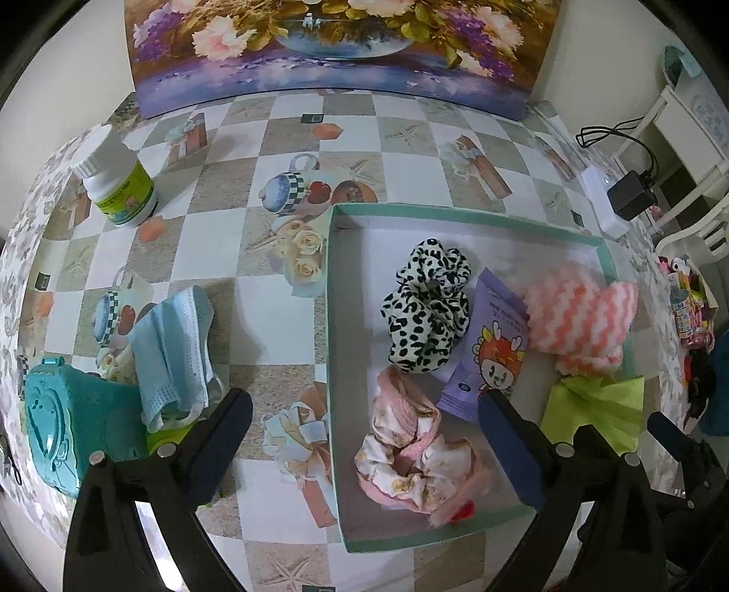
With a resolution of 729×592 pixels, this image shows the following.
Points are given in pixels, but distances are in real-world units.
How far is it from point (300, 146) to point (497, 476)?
0.349 meters

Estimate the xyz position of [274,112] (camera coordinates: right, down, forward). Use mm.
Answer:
(-107, -242, 261)

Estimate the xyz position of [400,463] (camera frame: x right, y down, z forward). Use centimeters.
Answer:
(2.2, 9.0, 14.9)

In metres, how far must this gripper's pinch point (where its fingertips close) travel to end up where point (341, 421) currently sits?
0.059

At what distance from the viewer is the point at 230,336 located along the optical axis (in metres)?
0.187

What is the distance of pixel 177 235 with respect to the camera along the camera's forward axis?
0.672 ft

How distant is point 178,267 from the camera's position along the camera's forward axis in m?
0.197

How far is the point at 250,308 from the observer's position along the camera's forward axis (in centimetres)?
19.4

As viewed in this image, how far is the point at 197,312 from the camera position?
166 mm

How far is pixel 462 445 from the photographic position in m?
0.145

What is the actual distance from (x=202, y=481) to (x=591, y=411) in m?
0.259

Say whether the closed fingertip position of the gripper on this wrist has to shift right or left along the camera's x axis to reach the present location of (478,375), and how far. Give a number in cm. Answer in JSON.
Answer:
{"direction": "right", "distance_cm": 7.2}

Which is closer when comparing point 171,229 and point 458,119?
point 171,229

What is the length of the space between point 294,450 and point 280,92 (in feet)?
1.346

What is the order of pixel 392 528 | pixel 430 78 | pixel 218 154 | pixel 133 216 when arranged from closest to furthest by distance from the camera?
pixel 392 528 < pixel 133 216 < pixel 218 154 < pixel 430 78

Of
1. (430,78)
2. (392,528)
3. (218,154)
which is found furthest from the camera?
(430,78)

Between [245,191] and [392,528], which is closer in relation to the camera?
[392,528]

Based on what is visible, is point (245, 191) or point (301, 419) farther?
point (245, 191)

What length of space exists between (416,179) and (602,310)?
20.0 centimetres

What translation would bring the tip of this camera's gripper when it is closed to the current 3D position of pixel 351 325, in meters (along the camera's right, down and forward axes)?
(-0.008, -0.026, 0.063)

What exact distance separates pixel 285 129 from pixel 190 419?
0.953ft

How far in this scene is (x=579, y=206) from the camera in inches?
10.82

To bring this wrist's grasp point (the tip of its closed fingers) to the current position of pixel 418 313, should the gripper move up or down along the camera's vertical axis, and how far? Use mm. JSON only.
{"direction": "up", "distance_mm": 35}

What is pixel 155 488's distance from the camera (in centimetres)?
4.6

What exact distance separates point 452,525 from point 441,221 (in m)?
0.233

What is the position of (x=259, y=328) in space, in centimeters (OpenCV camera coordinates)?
(-7.5, 1.1, 19.1)

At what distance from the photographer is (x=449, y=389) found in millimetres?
158
